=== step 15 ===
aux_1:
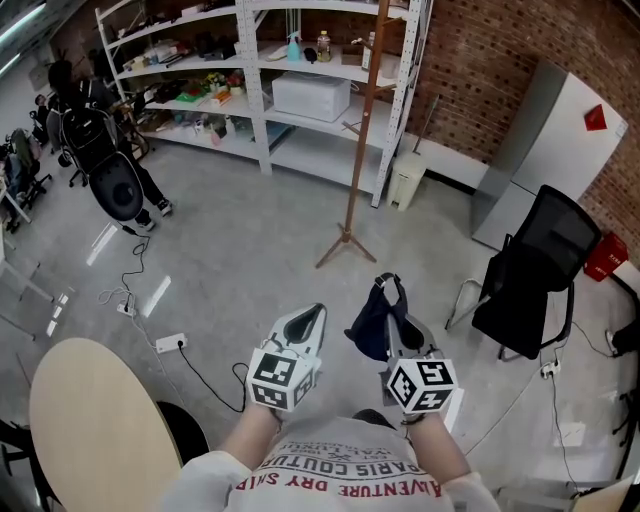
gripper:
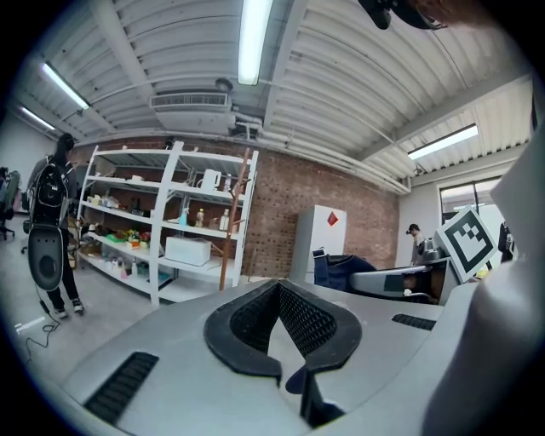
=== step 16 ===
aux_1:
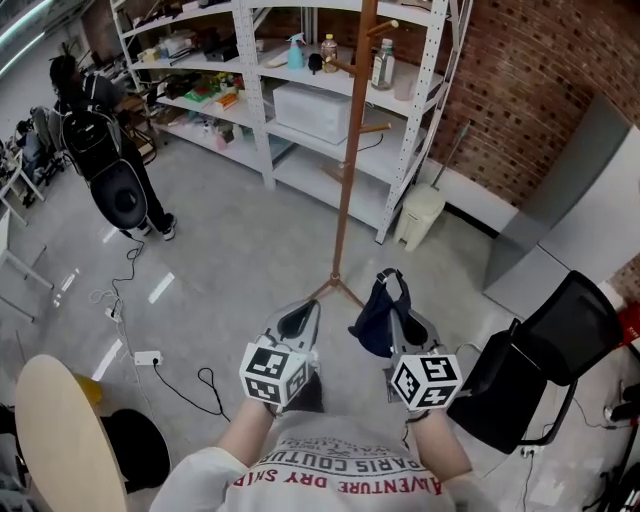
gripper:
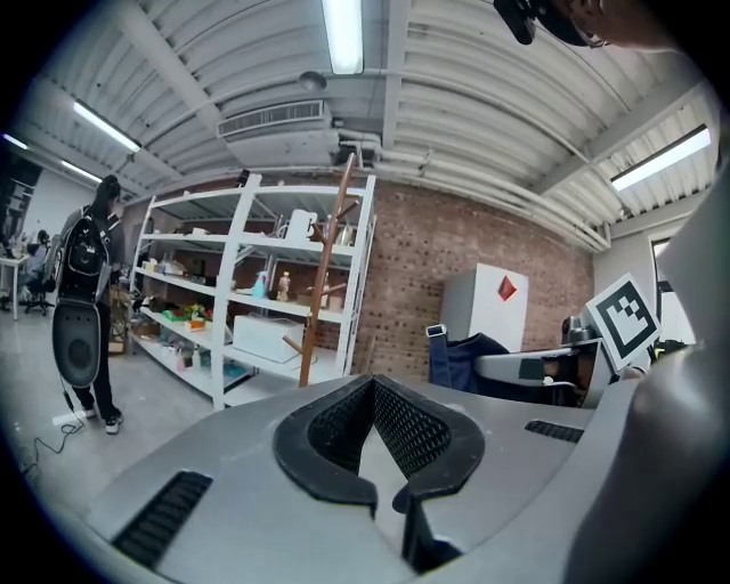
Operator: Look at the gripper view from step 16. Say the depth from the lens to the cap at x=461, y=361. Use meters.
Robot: 0.18 m
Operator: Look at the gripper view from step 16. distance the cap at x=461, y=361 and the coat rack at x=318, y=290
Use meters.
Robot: 0.48 m
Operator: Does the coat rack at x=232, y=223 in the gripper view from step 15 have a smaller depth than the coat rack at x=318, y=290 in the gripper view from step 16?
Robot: no
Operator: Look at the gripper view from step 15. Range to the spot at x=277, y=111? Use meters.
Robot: 1.61 m
